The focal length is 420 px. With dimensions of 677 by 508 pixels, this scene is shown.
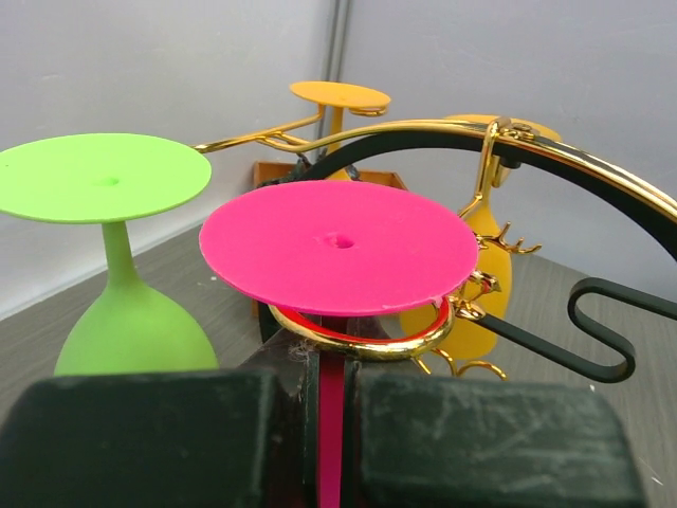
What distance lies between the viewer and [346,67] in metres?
0.793

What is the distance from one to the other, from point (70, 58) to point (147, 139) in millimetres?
327

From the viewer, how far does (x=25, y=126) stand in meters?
0.391

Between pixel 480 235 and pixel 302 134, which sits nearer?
pixel 480 235

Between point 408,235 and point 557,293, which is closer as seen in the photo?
point 408,235

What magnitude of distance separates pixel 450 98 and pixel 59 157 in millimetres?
689

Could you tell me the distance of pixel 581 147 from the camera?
2.144 ft

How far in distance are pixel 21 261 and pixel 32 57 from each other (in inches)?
8.08

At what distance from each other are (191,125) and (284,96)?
8.31 inches

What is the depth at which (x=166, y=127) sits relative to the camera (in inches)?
20.93

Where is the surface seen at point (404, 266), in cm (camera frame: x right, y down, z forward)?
(1.6, 0.3, 10.3)

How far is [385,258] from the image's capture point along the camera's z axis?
0.106m

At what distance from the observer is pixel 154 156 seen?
0.535ft

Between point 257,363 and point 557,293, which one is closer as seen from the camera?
point 257,363

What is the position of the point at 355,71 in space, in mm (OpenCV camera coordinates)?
(33, -352, 786)

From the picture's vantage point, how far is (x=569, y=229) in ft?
2.325

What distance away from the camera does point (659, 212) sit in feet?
0.502

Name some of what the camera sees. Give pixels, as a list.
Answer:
- green plastic wine glass (106, 180)
